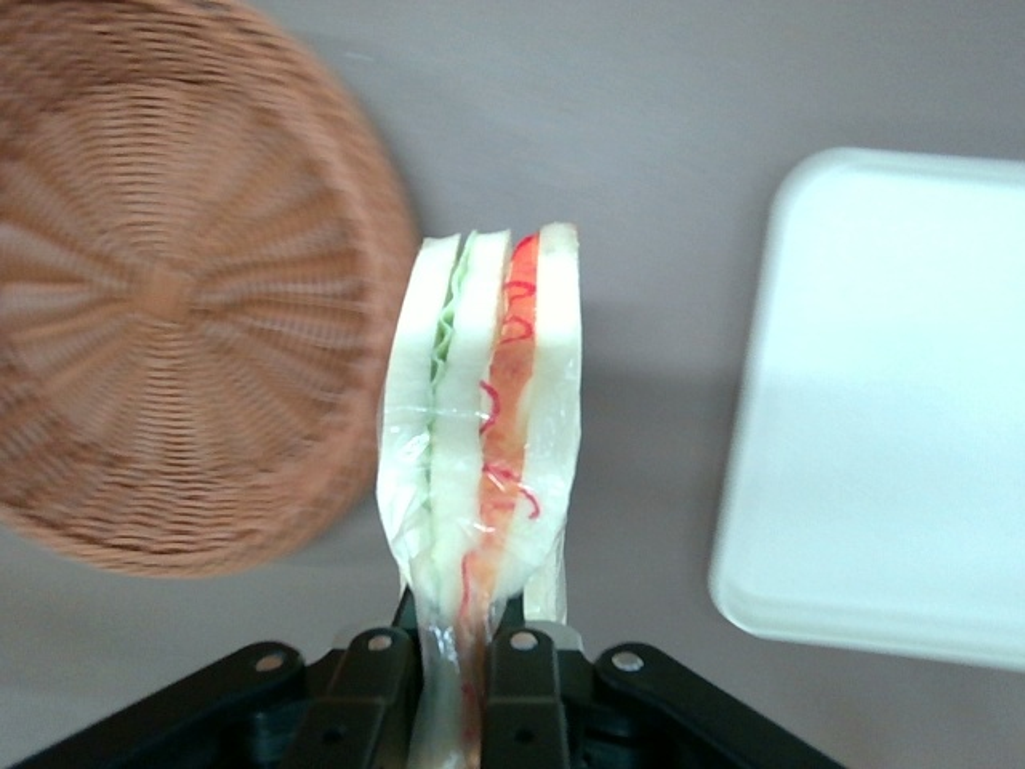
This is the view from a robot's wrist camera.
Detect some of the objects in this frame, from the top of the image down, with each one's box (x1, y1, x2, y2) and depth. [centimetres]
- brown wicker basket: [0, 0, 416, 575]; 32.7 cm
- white plastic tray: [709, 149, 1025, 670]; 34.5 cm

